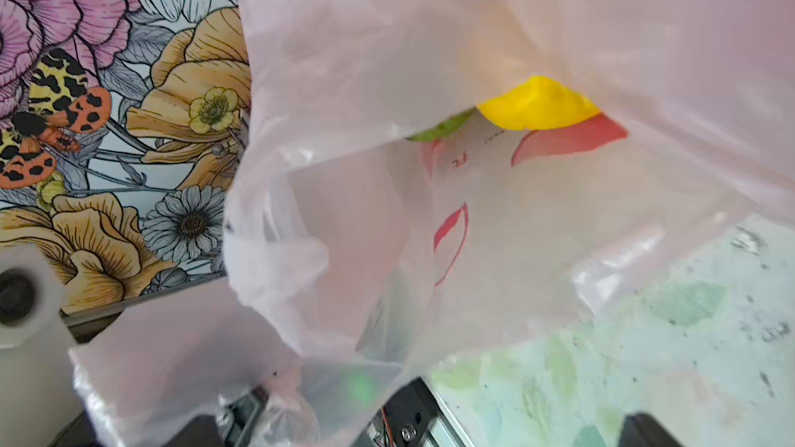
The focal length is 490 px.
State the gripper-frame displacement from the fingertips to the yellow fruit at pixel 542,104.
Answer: Right 0.049 m, up 0.015 m and forward 0.128 m
